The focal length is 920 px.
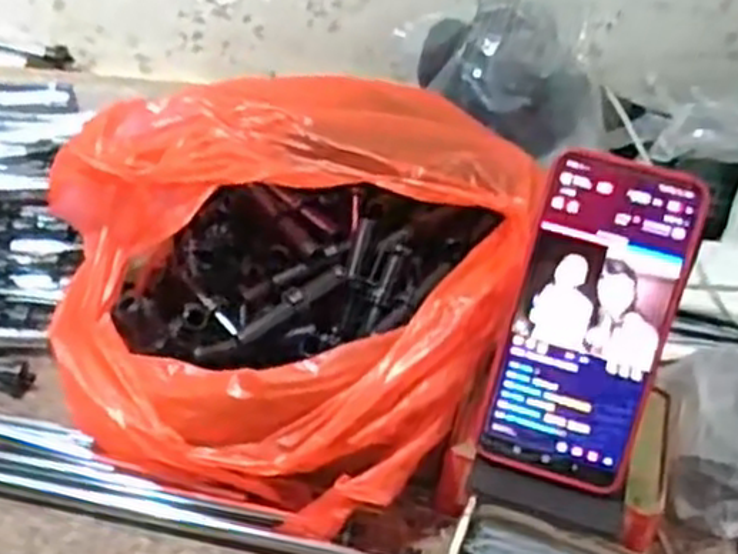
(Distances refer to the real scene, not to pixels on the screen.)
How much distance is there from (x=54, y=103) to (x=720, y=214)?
53.9cm

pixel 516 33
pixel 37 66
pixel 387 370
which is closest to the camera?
pixel 387 370

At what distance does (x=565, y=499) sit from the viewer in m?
0.470

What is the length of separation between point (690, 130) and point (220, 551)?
467mm

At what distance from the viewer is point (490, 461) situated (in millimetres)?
475

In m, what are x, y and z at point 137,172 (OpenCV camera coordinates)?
(-0.123, -0.056, 0.491)

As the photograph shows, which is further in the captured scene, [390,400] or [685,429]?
[685,429]

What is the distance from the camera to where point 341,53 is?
2.568 feet

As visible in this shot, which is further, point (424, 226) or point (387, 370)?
point (424, 226)

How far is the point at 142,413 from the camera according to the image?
478 mm

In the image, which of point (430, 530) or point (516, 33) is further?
point (516, 33)

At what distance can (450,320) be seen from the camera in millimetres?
475

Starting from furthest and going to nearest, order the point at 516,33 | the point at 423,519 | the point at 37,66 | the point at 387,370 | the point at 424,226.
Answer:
the point at 37,66 → the point at 516,33 → the point at 424,226 → the point at 423,519 → the point at 387,370

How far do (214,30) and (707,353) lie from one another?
0.464 m

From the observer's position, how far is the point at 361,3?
0.751 metres

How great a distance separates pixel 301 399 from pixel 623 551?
182 mm

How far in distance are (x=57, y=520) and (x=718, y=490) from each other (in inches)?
14.62

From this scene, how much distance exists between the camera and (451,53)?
27.61 inches

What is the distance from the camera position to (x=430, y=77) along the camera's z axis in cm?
71.4

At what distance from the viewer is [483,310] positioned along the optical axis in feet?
1.579

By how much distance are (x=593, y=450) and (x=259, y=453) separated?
0.171 meters

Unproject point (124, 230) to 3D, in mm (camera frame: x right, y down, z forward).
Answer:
(-142, -27, 538)

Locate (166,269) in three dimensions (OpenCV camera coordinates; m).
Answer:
(-0.130, -0.005, 0.590)
